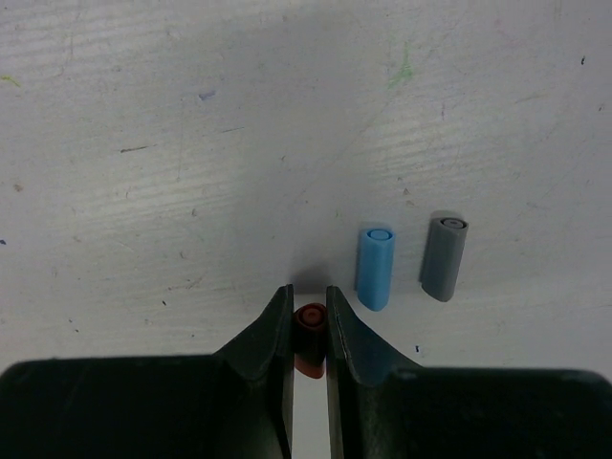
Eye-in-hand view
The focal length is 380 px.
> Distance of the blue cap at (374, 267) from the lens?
About 0.139 meters.
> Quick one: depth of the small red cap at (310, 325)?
About 0.128 meters.
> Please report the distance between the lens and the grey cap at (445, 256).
About 0.137 meters.
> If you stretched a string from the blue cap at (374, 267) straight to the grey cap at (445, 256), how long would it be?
About 0.026 meters.
